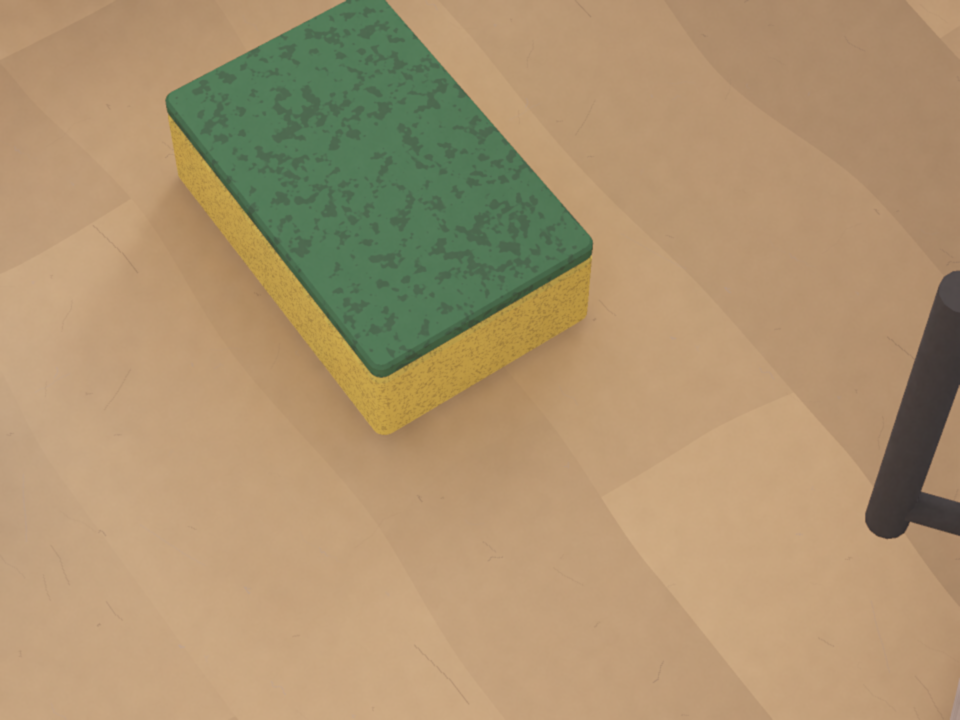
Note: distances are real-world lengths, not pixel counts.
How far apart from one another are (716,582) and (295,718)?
0.117 metres

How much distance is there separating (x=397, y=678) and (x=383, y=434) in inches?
2.82

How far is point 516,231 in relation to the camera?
2.064ft

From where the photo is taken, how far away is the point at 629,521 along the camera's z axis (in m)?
0.626

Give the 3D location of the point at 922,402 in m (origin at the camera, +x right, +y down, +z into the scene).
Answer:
(0.098, 0.009, 0.510)

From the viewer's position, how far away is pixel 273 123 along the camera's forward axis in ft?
2.125

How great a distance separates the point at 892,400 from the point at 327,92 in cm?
18.1

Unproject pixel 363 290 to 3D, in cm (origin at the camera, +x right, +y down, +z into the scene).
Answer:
(-3.1, -1.9, 61.9)

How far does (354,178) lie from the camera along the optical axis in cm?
63.8

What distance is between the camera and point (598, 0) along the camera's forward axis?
0.720 metres

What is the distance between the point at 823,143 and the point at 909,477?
7.08 inches

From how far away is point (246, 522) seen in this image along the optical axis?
0.625 meters

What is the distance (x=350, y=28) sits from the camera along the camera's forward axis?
2.183ft

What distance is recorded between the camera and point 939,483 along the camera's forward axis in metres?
0.633

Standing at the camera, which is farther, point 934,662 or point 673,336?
point 673,336

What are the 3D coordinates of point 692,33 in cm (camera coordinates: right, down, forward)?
(6.6, -10.1, 71.4)

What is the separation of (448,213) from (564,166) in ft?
0.219

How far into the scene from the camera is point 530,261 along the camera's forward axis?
0.624 metres

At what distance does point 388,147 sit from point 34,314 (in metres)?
0.113

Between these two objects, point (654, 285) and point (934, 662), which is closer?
point (934, 662)
